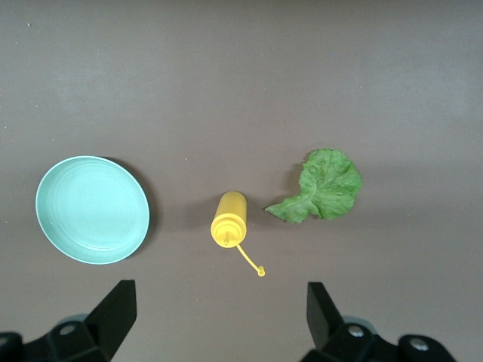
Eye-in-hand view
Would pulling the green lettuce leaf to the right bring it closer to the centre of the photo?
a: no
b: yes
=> a: no
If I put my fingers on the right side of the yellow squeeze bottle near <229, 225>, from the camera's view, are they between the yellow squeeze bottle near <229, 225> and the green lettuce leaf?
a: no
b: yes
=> b: yes
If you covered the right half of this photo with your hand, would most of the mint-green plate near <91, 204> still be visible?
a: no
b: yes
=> b: yes
